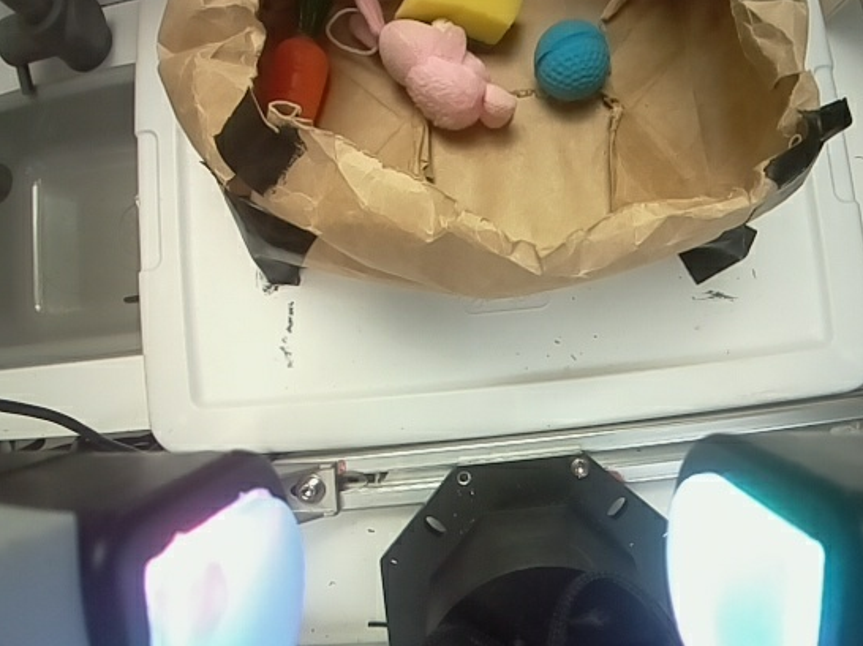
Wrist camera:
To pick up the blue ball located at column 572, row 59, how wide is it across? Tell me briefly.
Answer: Around 3.8 centimetres, I'd say.
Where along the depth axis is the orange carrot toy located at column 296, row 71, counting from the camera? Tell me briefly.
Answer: 27.3 centimetres, roughly.
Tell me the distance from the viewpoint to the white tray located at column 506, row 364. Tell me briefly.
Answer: Approximately 28.2 centimetres.
